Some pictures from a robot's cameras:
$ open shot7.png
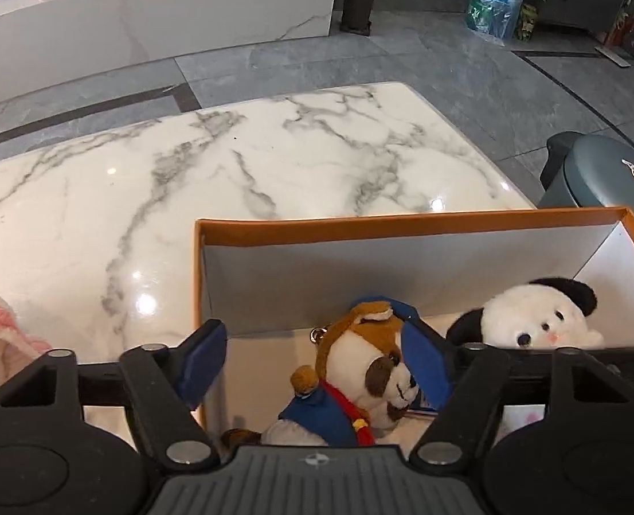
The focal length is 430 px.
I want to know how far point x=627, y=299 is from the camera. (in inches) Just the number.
10.1
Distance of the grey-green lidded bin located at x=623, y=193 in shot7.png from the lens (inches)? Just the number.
18.5
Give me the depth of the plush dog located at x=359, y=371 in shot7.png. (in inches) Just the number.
8.6
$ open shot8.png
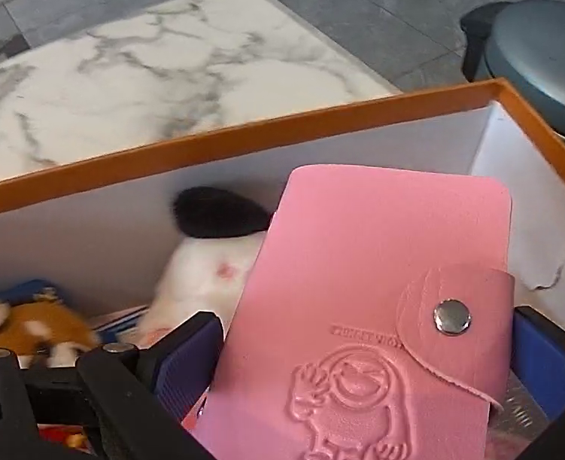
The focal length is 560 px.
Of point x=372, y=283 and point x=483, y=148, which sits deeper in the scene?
point x=483, y=148
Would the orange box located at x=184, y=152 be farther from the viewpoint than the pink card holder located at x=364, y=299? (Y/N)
Y
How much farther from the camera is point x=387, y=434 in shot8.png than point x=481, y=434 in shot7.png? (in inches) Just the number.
2.0
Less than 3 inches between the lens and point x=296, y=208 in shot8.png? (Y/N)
N
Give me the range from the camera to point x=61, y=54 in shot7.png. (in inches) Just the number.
42.3
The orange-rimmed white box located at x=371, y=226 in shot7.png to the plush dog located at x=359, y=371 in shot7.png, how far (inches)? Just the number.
3.0
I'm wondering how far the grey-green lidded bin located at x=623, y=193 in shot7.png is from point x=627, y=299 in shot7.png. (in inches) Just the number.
12.2
